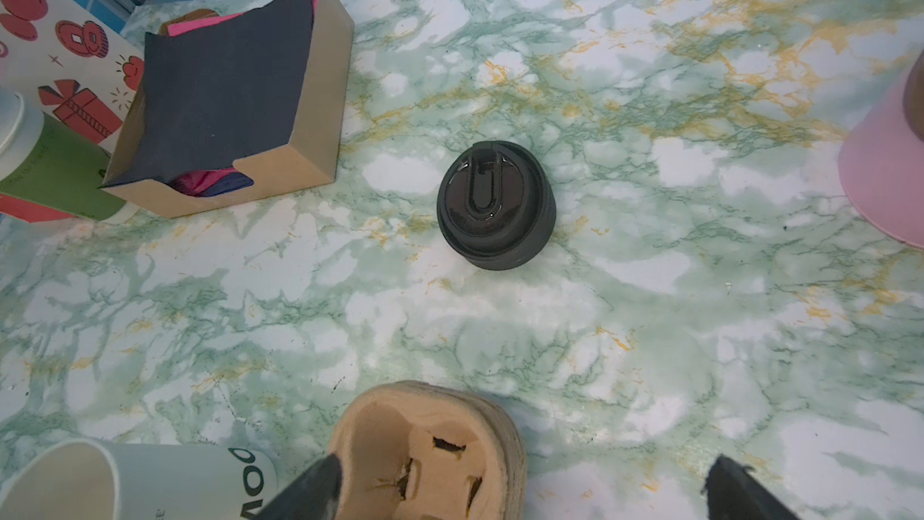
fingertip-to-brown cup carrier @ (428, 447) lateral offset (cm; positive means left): +5.2
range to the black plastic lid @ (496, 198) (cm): 27.6
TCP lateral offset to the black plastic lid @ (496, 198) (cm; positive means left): +1.3
